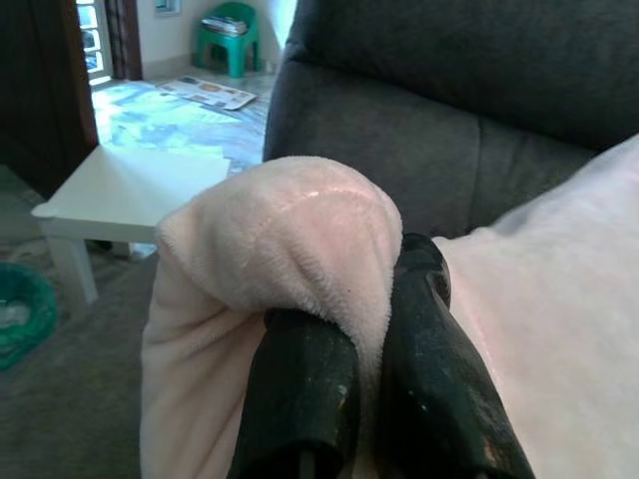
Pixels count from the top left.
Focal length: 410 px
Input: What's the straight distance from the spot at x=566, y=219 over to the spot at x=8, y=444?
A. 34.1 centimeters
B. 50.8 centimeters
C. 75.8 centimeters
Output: A. 34.1 centimeters
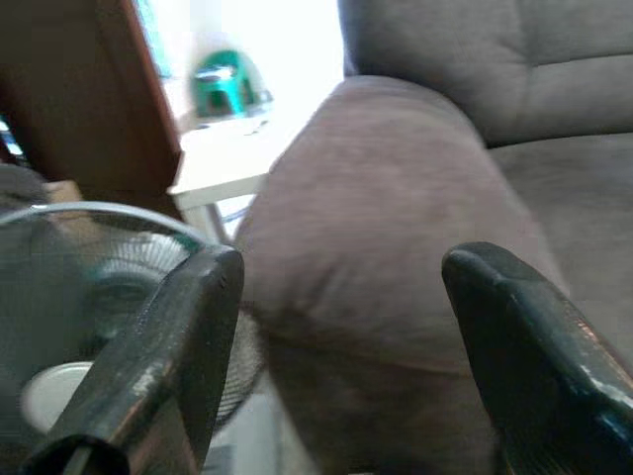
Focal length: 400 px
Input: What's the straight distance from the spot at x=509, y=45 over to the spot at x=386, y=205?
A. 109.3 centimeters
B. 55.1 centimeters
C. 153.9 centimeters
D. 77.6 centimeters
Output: B. 55.1 centimeters
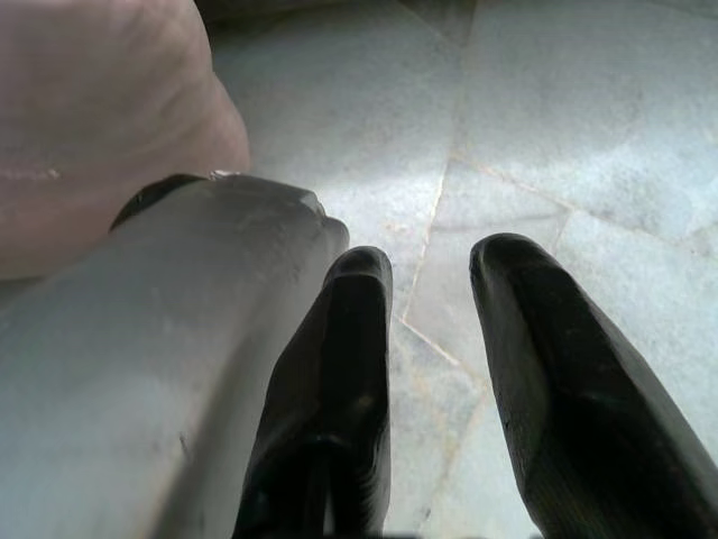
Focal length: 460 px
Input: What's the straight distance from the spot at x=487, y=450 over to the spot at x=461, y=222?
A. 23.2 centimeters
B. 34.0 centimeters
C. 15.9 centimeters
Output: A. 23.2 centimeters
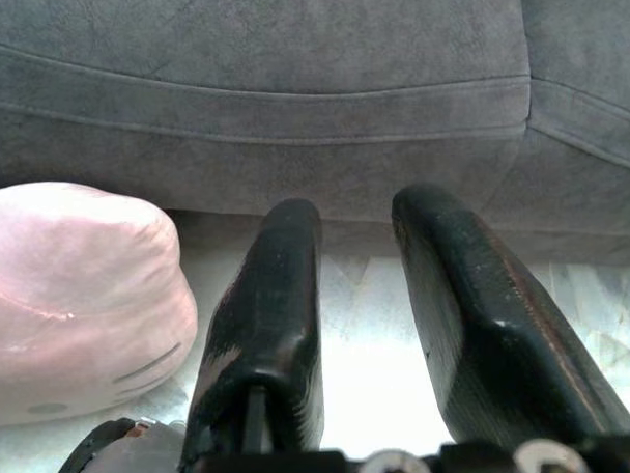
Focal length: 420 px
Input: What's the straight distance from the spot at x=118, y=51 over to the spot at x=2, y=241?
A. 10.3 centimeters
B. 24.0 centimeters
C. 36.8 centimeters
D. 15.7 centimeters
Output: D. 15.7 centimeters
